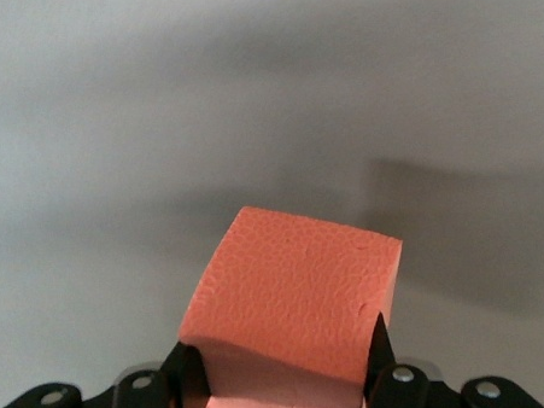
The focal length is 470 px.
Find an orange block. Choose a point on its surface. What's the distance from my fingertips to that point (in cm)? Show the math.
Where the fingertips would meet: pixel (288, 334), depth: about 16.4 cm
Orange block: pixel (293, 290), depth: about 13.7 cm
Ahead = object depth - fingertip depth = 13.7 - 16.4 = -2.7 cm
Right of the fingertips: about 0.3 cm
Down from the fingertips: about -2.3 cm
Distance = sqrt(ahead^2 + right^2 + down^2) = sqrt((-2.7)^2 + 0.3^2 + (-2.3)^2) = 3.6 cm
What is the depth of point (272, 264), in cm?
14.5
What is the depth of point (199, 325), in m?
0.129
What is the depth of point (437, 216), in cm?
22.4
